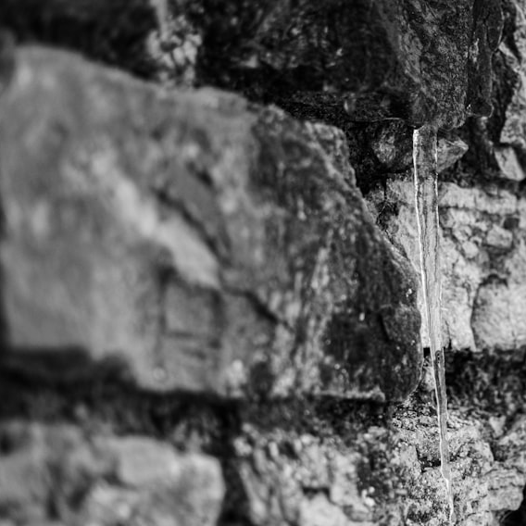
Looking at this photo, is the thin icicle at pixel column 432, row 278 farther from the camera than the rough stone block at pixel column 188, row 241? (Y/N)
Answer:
Y.
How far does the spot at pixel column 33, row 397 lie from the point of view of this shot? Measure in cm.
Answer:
The camera is 61 cm from the spot at pixel column 33, row 397.
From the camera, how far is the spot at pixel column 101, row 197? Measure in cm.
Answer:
Its depth is about 61 cm.
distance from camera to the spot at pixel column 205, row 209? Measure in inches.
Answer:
Around 26 in.
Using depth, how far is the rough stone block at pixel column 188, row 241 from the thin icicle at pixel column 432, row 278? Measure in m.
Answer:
Roughly 0.23 m in a straight line.
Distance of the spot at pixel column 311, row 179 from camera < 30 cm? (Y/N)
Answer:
N.
